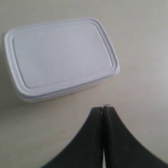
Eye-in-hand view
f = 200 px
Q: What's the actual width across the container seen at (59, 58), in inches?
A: It's about 7.4 inches across.
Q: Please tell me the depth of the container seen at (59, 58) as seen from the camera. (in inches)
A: I'd estimate 13.4 inches.
